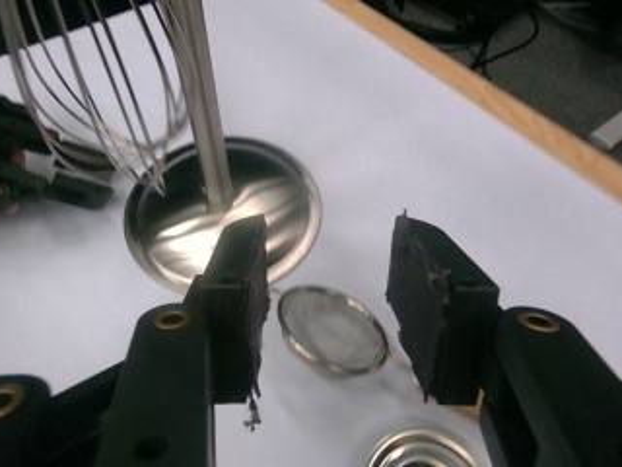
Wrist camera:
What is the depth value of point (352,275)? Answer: 0.297 m
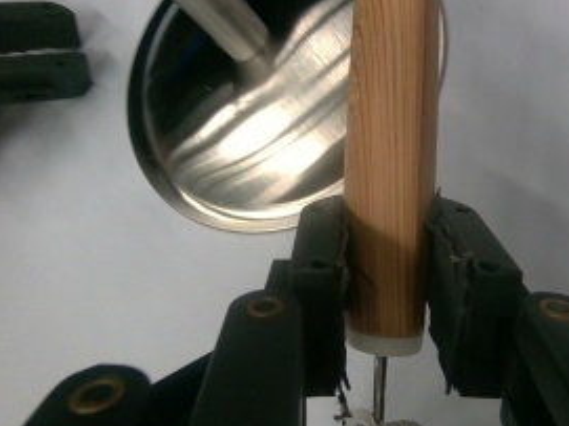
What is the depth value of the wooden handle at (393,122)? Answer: 0.094 m
